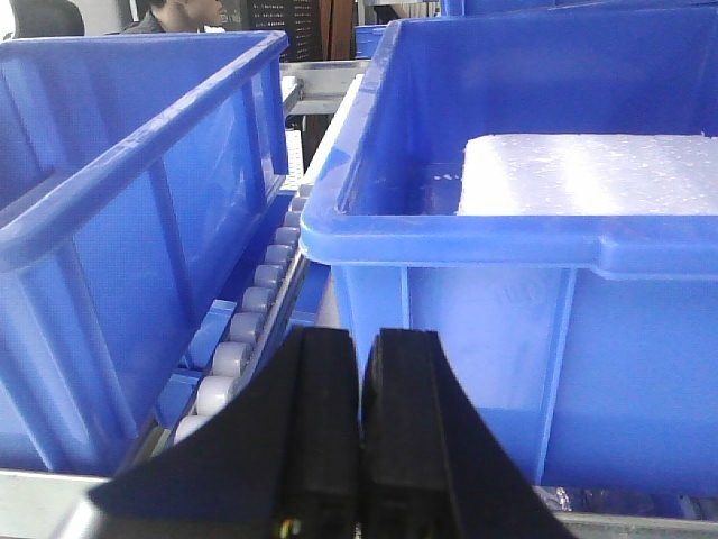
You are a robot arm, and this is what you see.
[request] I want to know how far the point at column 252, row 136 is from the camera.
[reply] I'd say 536 millimeters.
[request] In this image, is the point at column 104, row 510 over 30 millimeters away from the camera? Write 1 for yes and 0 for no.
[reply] 1
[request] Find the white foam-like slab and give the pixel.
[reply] column 589, row 175
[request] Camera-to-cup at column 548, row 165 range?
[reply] I can't see the cup here.
